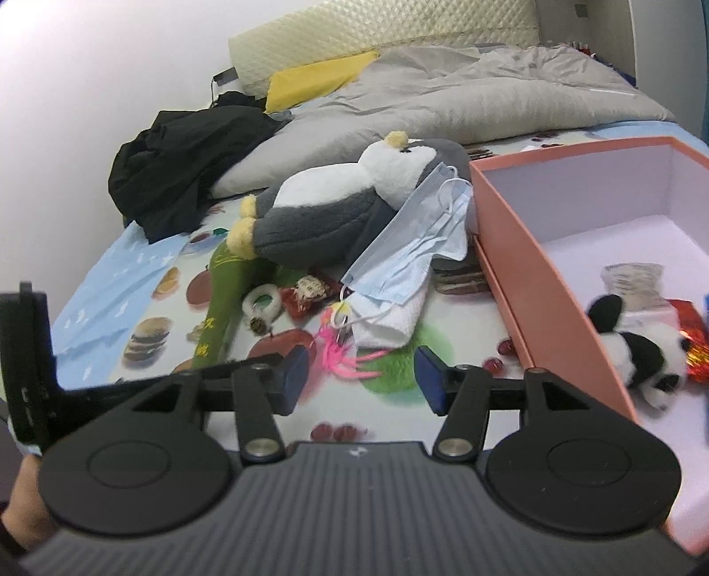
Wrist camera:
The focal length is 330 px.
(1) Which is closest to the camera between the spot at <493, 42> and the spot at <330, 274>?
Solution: It's the spot at <330, 274>.
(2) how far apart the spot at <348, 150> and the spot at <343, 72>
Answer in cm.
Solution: ~118.3 centimetres
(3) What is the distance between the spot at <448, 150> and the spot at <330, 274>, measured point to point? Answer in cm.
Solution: roughly 21.4 centimetres
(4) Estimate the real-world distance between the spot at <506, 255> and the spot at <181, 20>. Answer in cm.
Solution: About 238.7 centimetres.
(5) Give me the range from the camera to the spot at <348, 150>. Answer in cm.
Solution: 59.2 centimetres or so.
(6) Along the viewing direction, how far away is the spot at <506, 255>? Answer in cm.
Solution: Approximately 25.0 centimetres.
